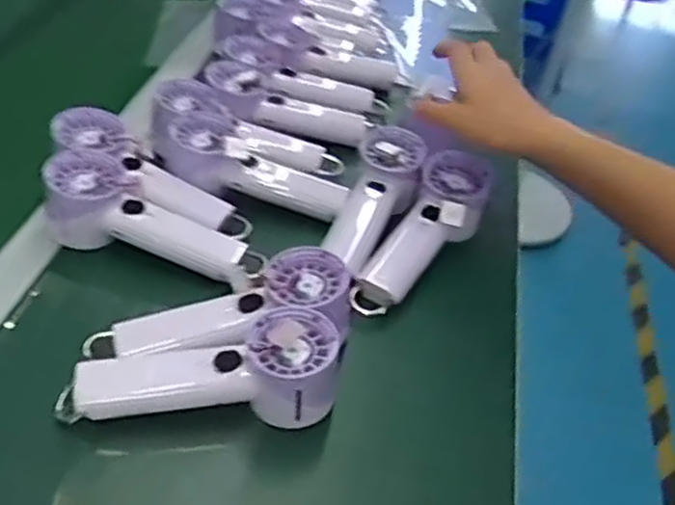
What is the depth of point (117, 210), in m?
0.579
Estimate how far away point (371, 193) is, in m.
0.662
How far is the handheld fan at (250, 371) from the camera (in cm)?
50.0
